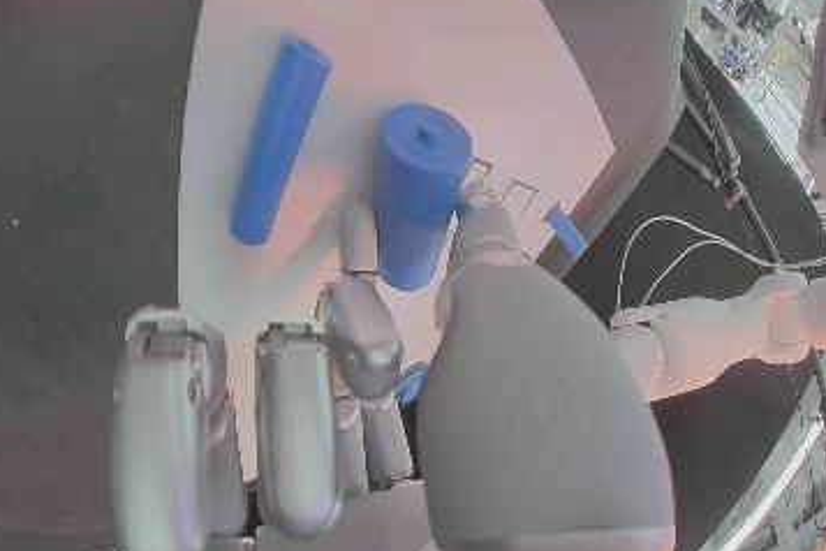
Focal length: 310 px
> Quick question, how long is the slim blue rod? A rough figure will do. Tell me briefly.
Around 56 millimetres long.
